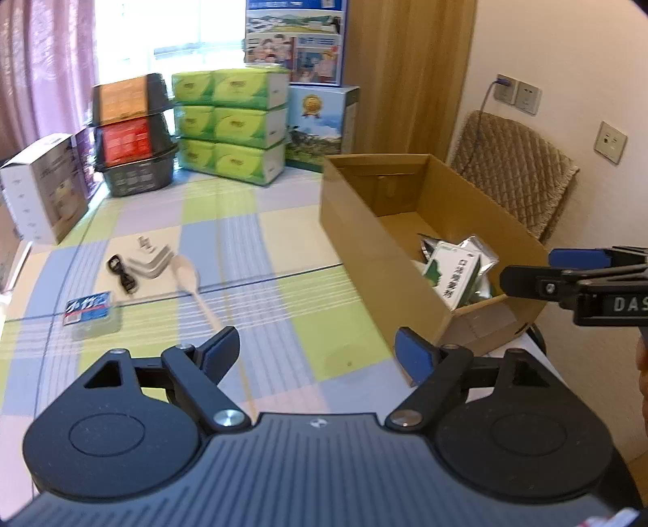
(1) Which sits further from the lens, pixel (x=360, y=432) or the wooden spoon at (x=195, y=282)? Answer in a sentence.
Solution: Of the wooden spoon at (x=195, y=282) and pixel (x=360, y=432), the one farther from the camera is the wooden spoon at (x=195, y=282).
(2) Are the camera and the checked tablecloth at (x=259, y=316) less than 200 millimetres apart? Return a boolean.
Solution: False
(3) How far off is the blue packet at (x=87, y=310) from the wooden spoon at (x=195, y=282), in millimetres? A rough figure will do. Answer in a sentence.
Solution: Taking depth into account, the wooden spoon at (x=195, y=282) and the blue packet at (x=87, y=310) are 165 millimetres apart.
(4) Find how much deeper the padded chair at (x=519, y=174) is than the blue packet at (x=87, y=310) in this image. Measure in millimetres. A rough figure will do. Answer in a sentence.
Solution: The padded chair at (x=519, y=174) is farther from the camera than the blue packet at (x=87, y=310) by 390 millimetres.
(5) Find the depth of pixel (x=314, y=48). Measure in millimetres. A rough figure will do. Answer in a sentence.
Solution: Measured from the camera, pixel (x=314, y=48) is 549 millimetres away.
